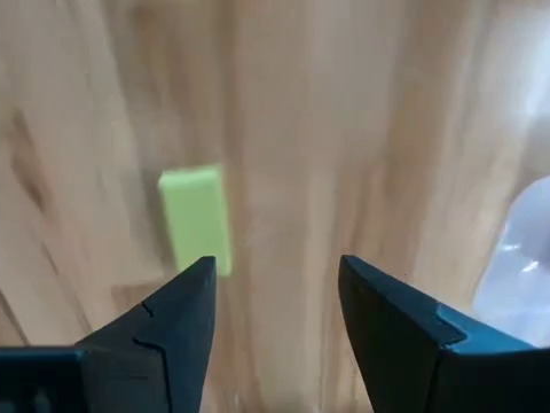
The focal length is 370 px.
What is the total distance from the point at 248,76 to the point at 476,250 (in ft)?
0.675

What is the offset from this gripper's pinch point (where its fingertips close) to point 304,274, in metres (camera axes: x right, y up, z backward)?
(0.016, -0.025, -0.135)

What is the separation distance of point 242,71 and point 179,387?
14.3 cm

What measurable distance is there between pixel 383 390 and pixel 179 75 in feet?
0.480

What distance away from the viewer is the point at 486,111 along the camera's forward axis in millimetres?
217

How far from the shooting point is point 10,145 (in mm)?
161

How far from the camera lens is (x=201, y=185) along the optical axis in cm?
18.2

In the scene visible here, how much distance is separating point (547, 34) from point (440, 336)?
211 millimetres

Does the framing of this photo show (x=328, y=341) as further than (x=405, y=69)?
Yes

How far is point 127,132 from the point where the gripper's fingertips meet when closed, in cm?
11.0

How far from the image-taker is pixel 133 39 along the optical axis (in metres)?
0.154

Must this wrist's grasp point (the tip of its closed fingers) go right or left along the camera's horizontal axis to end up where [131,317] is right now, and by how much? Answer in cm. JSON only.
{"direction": "left", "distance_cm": 2.9}

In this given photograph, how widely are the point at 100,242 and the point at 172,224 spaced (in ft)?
0.147

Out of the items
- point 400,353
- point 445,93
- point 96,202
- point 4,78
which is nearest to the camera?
point 400,353

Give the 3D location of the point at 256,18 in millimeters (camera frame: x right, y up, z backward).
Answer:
(-9, 82, -163)

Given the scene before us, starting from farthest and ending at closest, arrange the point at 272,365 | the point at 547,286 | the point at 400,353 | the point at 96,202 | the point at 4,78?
the point at 547,286 > the point at 272,365 > the point at 96,202 > the point at 4,78 > the point at 400,353

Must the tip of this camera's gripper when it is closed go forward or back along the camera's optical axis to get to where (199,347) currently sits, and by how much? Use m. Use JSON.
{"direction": "back", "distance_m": 0.028}

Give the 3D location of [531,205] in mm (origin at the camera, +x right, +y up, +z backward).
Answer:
(170, 0, -260)

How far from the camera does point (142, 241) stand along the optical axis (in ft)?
0.665

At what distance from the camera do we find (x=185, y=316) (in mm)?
69

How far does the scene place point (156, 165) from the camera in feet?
0.603

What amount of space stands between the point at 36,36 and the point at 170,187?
0.275 ft

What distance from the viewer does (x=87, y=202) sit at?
0.183m

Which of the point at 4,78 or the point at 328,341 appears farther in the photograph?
the point at 328,341

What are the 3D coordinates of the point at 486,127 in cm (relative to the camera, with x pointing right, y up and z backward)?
(12.1, 4.5, -22.3)

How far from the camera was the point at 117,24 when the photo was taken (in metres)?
0.150

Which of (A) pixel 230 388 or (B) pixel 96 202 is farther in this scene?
(A) pixel 230 388
